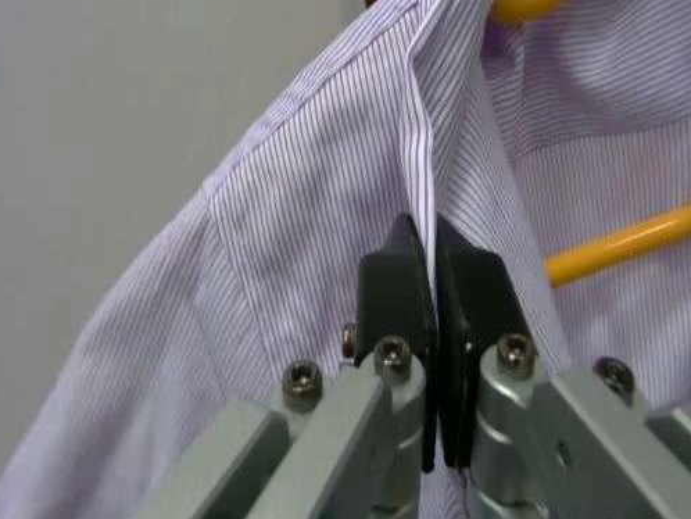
distance from camera to the point at (x=4, y=50)? In centimeters, please. Just the number.
48.8
How far does the point at (x=21, y=268) lie from the point of view of this shot? In centimeters, please. Just the number.
51.0
Guess how far the point at (x=408, y=260) is from the lens. In centimeters, please. Just the number.
11.8
What is the true 3D distance from the point at (x=4, y=50) to the point at (x=56, y=310)? In centimeters, please. Just the number.
21.3
